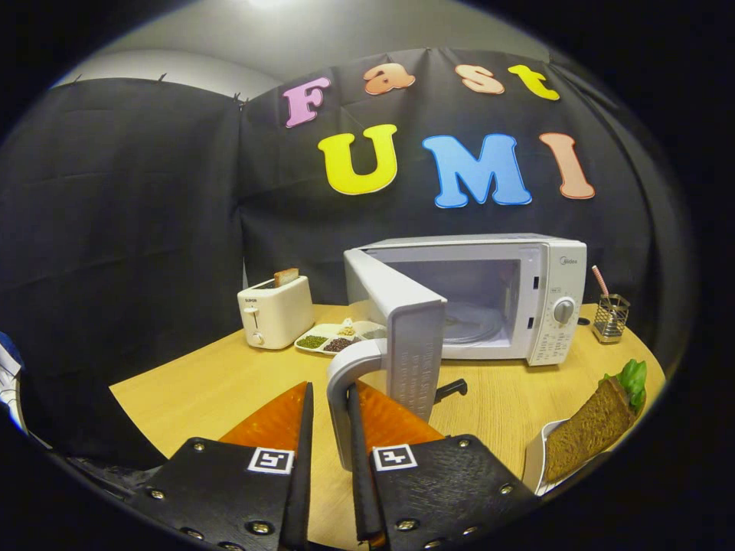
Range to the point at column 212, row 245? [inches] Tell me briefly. Roughly 34.2 inches.
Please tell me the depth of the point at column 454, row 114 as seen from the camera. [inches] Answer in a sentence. I'd say 25.1 inches.
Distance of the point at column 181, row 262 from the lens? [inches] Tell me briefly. Estimated at 29.3 inches.
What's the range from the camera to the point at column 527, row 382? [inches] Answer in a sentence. I'd estimate 12.5 inches.
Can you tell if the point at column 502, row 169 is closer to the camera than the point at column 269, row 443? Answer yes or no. no
